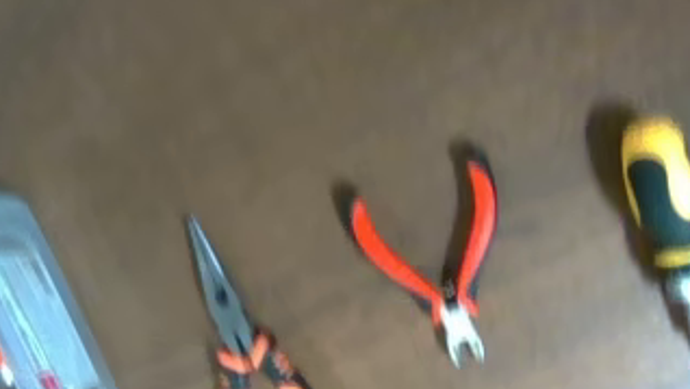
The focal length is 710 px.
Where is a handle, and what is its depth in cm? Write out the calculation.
Location: (665, 194)
Edges: (650, 119), (680, 268)
Apparent size = sqrt((680 - 650)**2 + (268 - 119)**2) = 152 px
Real size ~ 7.0 cm
Depth = focal length * real size / apparent size = 710 * 7.0 / 152 = 32.7 cm
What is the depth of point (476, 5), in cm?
36.2
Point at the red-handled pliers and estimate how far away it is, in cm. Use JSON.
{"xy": [448, 300], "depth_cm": 36.2}
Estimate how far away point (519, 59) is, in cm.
35.9
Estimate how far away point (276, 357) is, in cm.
38.8
